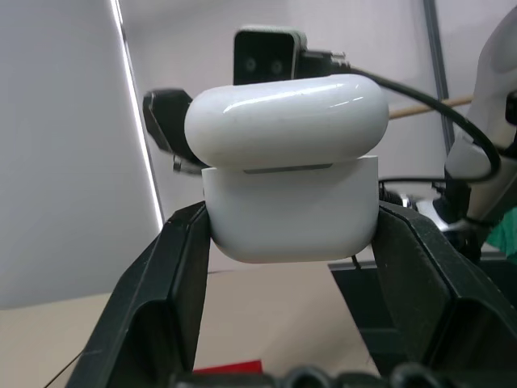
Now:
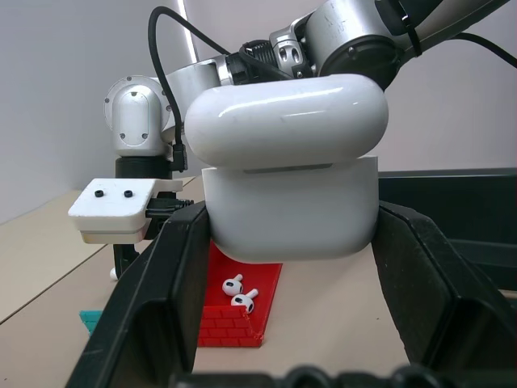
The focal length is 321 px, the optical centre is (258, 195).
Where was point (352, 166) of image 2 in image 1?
on the gripper
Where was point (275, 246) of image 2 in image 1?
moved
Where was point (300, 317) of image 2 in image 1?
out of view
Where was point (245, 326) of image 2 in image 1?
out of view
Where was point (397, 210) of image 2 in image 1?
on the gripper
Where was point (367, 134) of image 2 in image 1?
on the gripper
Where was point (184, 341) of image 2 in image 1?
on the gripper
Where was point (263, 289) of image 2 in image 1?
out of view
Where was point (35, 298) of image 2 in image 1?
out of view
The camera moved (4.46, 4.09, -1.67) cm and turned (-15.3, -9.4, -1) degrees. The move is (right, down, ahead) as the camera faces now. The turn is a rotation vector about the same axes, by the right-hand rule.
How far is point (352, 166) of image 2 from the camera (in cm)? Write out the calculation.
In image 1: it moves with the camera, so can't triangulate
Depth by eye ≈ 8.2 cm
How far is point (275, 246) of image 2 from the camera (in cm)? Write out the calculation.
In image 1: it moved, so can't triangulate
Depth by eye ≈ 8.9 cm
